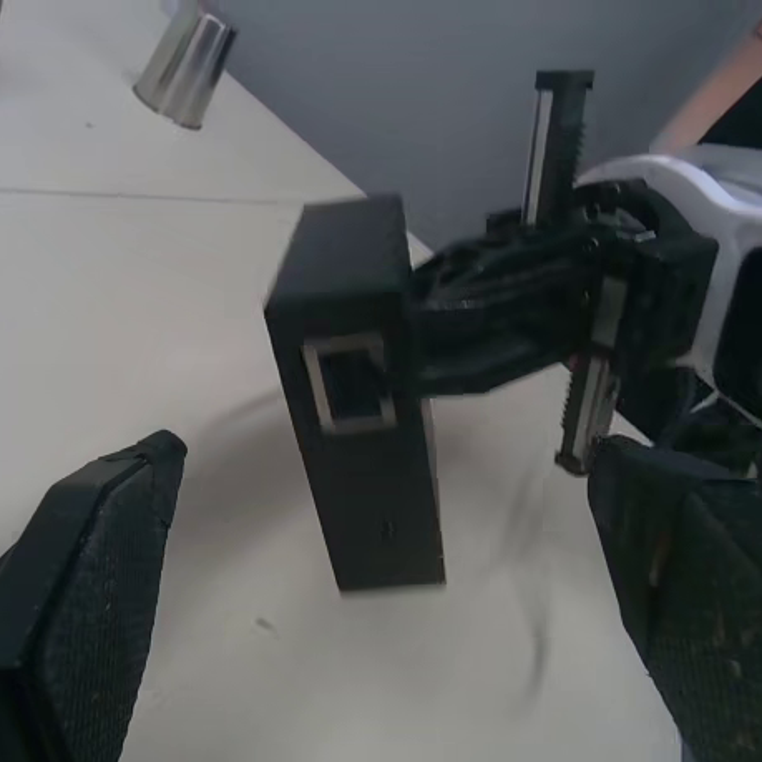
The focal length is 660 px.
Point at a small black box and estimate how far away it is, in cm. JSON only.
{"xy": [342, 341], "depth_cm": 10.7}
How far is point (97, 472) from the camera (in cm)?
8.2
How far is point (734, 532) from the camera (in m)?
0.067
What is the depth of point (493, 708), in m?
0.243
